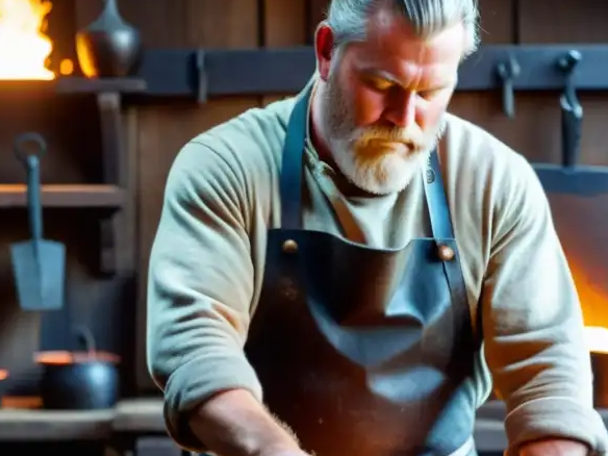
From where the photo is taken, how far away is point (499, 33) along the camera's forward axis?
13.8 ft

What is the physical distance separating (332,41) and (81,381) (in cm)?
190

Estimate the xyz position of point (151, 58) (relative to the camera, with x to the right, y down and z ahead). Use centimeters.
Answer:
(-51, -57, 412)

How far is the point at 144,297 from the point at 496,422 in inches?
51.2

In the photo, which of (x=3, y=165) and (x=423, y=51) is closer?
(x=423, y=51)

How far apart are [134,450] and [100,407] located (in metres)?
0.25

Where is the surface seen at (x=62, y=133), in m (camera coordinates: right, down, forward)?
(-0.84, -0.33, 4.25)

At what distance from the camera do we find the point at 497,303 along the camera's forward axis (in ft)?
7.76

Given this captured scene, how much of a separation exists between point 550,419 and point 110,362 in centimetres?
214

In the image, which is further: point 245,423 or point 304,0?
point 304,0

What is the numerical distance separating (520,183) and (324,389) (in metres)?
0.58

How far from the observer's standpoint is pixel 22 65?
417cm

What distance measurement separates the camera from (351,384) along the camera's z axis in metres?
2.42

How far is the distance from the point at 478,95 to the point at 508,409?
2.02m

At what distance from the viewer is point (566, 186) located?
3984 mm

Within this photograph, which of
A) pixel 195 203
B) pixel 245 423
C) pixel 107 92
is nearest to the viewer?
pixel 245 423

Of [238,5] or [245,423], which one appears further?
[238,5]

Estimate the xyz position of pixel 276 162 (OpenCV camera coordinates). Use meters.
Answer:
(-0.05, -0.13, 2.42)

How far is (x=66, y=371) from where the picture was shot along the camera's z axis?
3871mm

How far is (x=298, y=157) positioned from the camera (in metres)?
2.41

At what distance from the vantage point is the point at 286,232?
2386 mm

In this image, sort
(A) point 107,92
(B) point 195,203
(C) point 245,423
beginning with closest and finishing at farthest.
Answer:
(C) point 245,423 → (B) point 195,203 → (A) point 107,92

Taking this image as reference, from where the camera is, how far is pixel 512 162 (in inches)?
97.7
